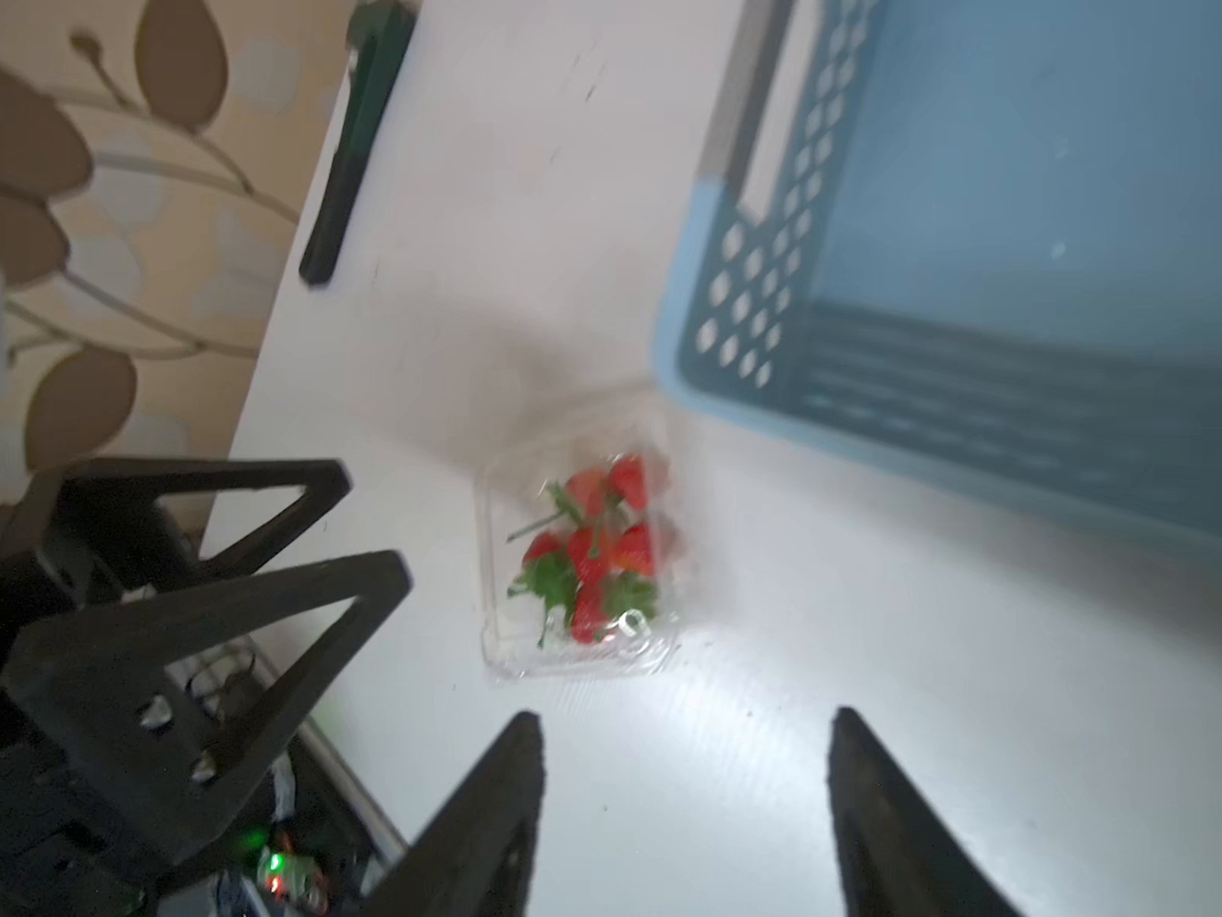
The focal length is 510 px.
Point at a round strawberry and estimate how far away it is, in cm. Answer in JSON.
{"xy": [590, 619], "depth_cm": 24.9}
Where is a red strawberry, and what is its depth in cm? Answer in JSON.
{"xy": [626, 475], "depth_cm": 25.1}
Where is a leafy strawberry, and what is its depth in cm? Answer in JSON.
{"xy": [631, 555], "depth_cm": 24.4}
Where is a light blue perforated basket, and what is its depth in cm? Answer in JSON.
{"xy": [1054, 294], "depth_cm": 17.8}
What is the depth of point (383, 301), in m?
0.37
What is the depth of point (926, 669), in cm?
18.3
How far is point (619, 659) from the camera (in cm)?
24.1
